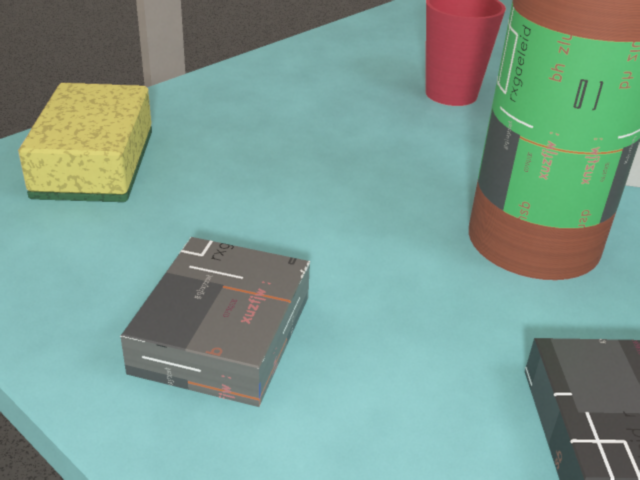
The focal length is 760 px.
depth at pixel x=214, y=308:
39.8 cm
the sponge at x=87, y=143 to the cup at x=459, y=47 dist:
31.1 cm
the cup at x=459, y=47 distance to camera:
63.1 cm
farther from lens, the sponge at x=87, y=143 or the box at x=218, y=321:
The sponge
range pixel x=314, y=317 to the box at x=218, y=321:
6.9 cm
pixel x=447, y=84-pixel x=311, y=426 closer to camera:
Pixel x=311, y=426
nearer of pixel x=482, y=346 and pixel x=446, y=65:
Pixel x=482, y=346
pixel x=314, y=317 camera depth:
43.9 cm
